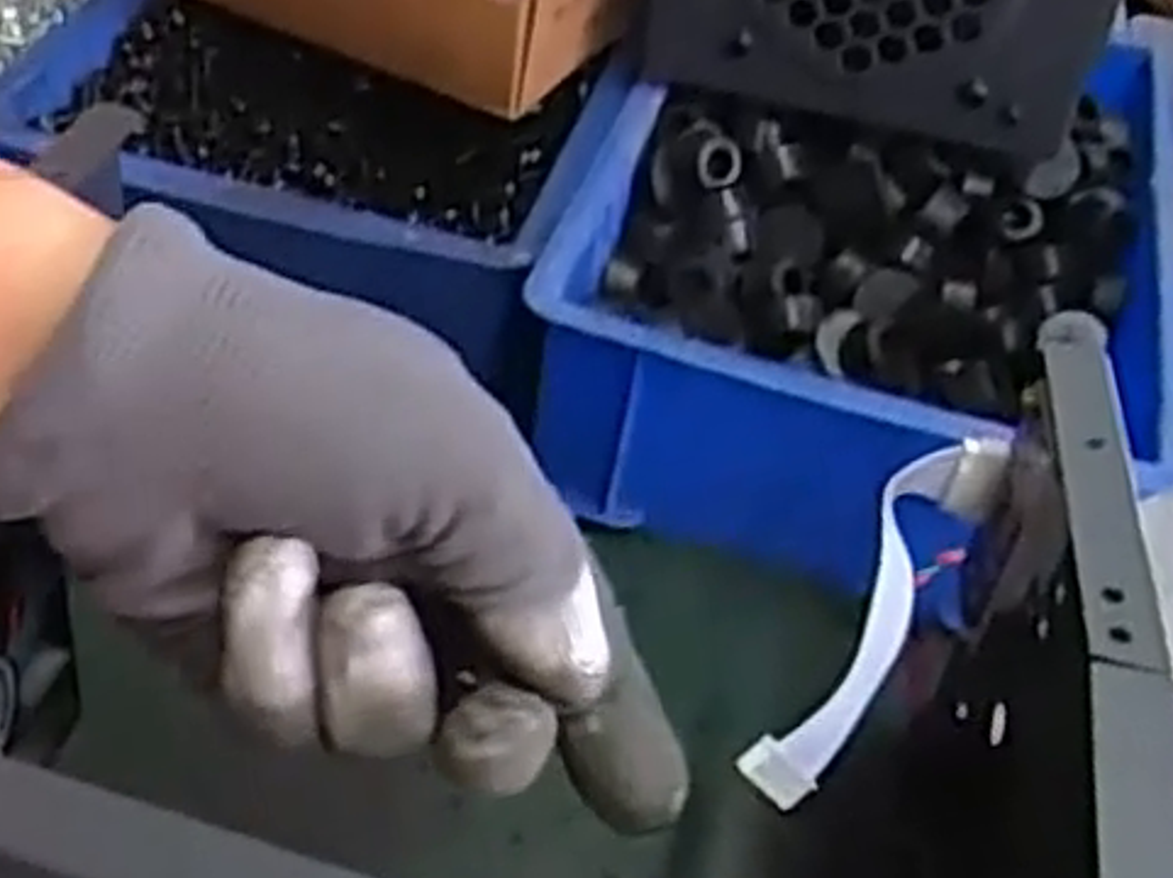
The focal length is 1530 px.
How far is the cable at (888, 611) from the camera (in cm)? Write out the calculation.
Edges: (974, 438), (761, 797)
Real size ≈ 9.8 cm
Size in pixels = √((974 − 761)² + (797 − 438)²) = 417 px
Distance from the camera = focal length × real size / size in pixels = 1530 × 9.8 / 417 = 36.0 cm
